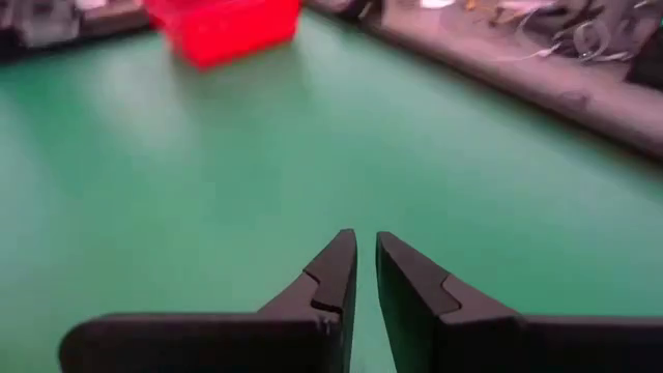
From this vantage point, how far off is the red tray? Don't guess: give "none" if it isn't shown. Roughly 0.350 m from the viewpoint.
